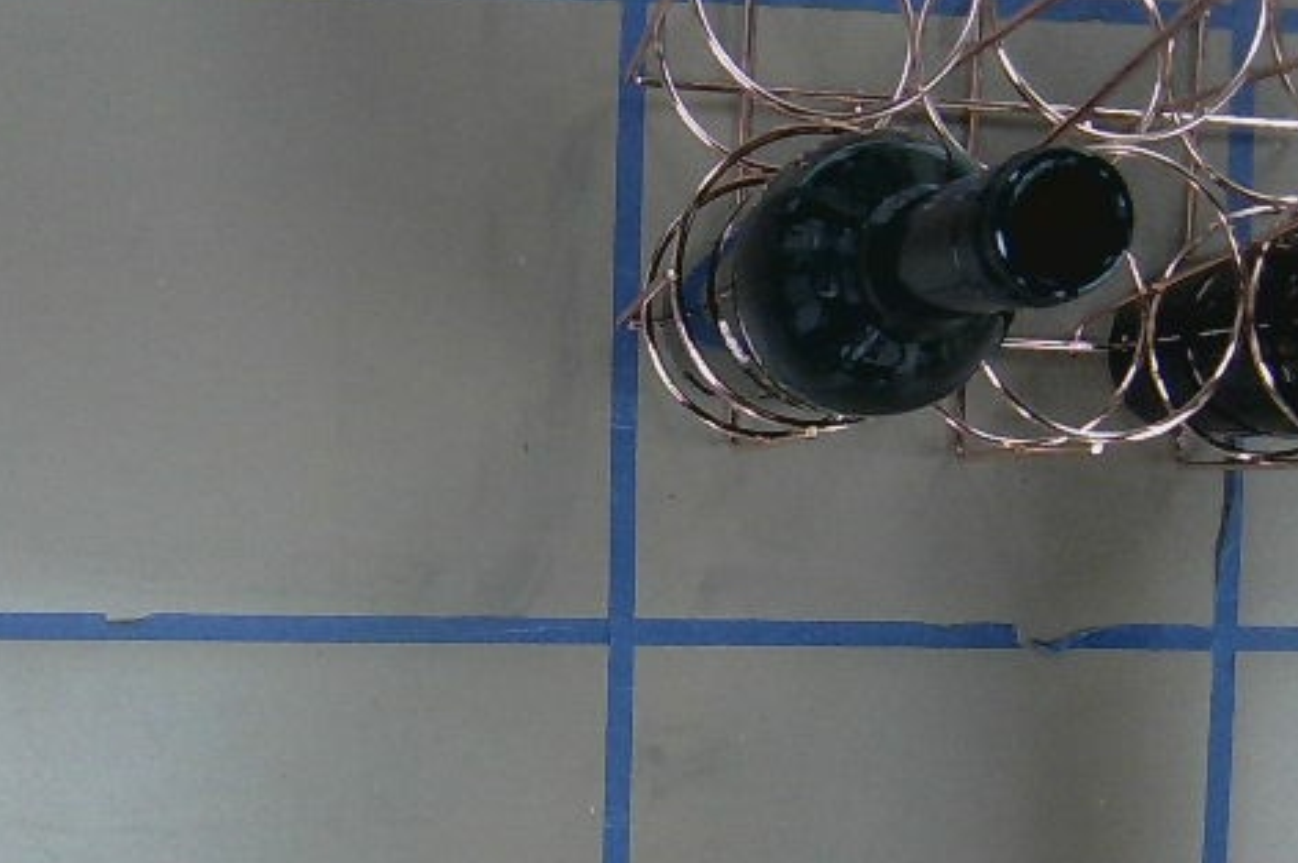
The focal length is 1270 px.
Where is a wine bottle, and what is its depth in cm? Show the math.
Pixel: (875, 270)
Edge pixels: (825, 147), (982, 356)
Apparent size = √((982 - 825)² + (356 - 147)²) = 261 px
Actual size ≈ 6.4 cm
Distance = focal length × actual size / apparent size = 1270 × 6.4 / 261 = 31.1 cm
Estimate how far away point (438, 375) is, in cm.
46.9
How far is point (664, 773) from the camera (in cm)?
48.3
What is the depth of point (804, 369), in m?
0.318
